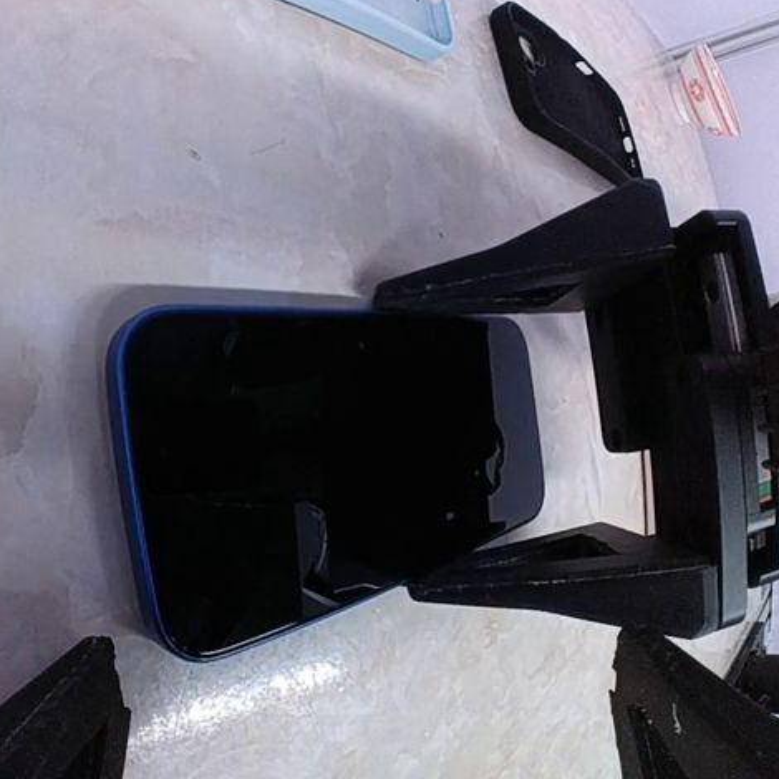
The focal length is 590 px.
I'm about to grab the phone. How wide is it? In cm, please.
Around 7.0cm, I'd say.

